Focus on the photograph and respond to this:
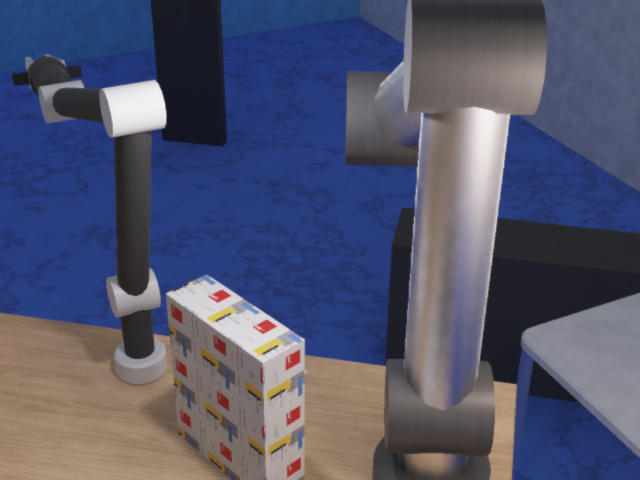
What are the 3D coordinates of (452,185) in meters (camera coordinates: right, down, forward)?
(0.124, -0.051, 0.905)

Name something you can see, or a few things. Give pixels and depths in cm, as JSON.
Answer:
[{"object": "box", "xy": [237, 383], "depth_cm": 106.5}]

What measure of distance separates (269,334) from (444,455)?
0.243 metres

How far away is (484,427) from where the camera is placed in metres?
1.050

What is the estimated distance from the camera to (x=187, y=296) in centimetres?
111.0

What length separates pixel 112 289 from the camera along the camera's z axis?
48.86 inches

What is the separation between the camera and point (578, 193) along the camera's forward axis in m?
3.486

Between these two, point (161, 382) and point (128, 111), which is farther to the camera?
point (161, 382)

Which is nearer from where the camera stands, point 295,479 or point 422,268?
point 422,268

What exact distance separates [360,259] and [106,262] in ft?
2.656

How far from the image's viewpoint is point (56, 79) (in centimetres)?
140.3

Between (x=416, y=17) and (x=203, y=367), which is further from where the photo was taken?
(x=203, y=367)

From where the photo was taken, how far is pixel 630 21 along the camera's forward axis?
335.0 cm

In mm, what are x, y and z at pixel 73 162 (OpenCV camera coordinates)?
(-935, -294, 3661)

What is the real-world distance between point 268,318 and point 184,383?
16.2 cm

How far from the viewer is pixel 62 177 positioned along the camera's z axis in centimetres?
355.7

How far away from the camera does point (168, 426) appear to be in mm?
1242

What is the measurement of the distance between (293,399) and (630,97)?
2.708 meters
